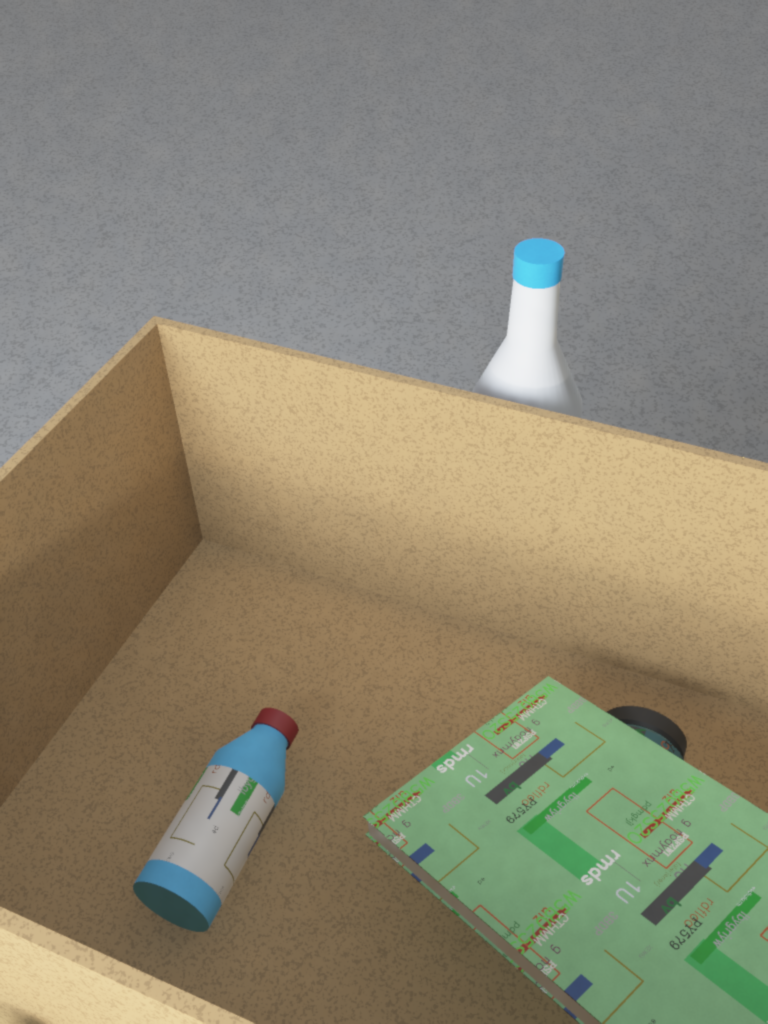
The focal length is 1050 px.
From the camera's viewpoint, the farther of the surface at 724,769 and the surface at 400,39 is the surface at 400,39.
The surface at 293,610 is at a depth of 0.83 m.
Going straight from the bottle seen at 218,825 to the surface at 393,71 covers 3.14 m.
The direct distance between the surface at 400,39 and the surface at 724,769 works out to 3.33 m.
